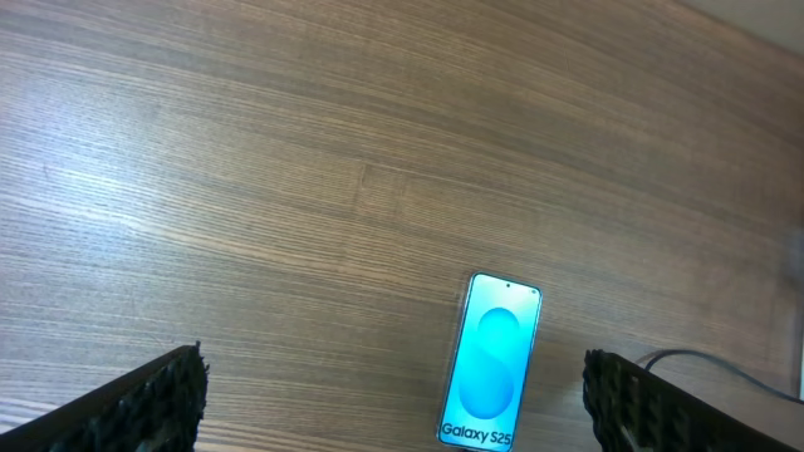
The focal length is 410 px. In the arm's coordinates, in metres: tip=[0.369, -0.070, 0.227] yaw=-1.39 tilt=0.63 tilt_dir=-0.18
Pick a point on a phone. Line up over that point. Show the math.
Phone: at (504, 301)
Spot straight below the gripper: (325, 307)
Gap right in the picture ≈ 0.155 m
Gap up in the picture ≈ 0.003 m
Picture right, in the arm's axes = (cos(yaw), sin(yaw)) = (cos(-1.39), sin(-1.39)) = (0.180, -0.984)
Picture up, in the arm's axes = (-sin(yaw), cos(yaw)) = (0.984, 0.180)
Move = gap right × picture right + gap up × picture up = 0.155 × (0.180, -0.984) + 0.003 × (0.984, 0.180) = (0.031, -0.152) m
Goal = tip + move = (0.369, -0.070) + (0.031, -0.152) = (0.400, -0.222) m
Length of the move = √(0.031² + (-0.152)²) = 0.155 m
Already lined up (within 0.02 m)? 0.155 ≥ 0.02, so no
